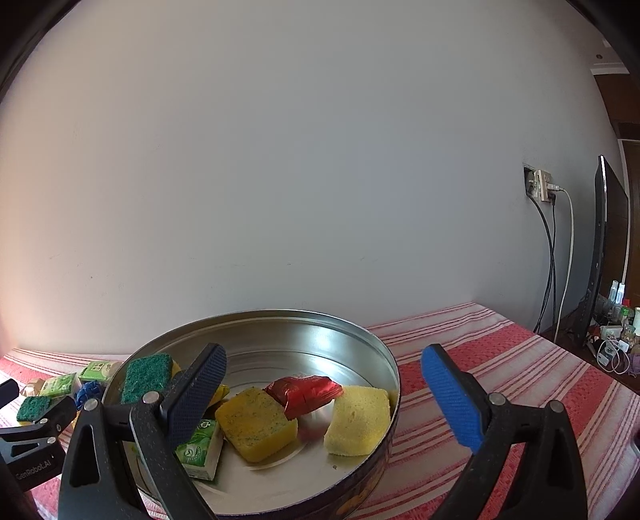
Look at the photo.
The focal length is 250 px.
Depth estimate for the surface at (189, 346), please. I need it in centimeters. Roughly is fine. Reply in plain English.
About 27 centimeters from the camera.
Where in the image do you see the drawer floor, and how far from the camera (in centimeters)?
I don't see any drawer floor in this image.
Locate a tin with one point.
(360, 332)
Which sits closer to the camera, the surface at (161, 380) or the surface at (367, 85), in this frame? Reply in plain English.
The surface at (161, 380).
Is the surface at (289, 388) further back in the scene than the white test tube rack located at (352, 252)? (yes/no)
No white test tube rack in view, so I can't say.
